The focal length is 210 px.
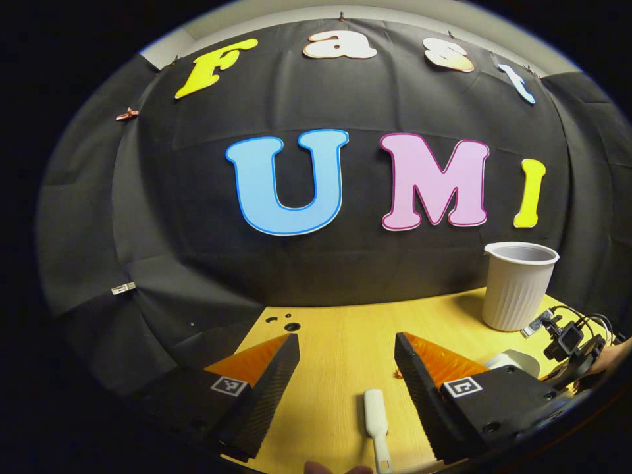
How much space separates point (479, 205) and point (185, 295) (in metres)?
1.041

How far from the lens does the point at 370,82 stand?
426mm

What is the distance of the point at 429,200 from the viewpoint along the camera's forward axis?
52.7cm

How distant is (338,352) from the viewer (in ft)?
1.542

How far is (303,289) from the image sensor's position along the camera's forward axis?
0.653m

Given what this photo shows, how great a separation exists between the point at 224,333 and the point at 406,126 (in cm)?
95.7

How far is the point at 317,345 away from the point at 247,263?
1.140ft

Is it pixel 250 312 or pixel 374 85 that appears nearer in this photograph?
pixel 374 85

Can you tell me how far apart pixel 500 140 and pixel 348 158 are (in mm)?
543

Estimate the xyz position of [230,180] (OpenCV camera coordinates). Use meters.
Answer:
(-0.243, -0.179, 0.539)

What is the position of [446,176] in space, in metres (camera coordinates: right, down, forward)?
(0.368, -0.202, 0.499)

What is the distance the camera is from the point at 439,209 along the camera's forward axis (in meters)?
0.531

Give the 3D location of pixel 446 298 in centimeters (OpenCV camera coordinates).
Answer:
(46.8, 25.9, 63.2)

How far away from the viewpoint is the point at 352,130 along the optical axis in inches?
19.06

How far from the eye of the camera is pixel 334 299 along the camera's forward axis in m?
0.659

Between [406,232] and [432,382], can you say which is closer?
[432,382]

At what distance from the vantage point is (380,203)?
21.49 inches

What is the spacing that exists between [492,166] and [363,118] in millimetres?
452

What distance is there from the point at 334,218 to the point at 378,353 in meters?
0.423

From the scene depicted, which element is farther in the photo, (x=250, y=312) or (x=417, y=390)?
(x=250, y=312)

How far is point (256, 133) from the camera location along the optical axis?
19.43 inches
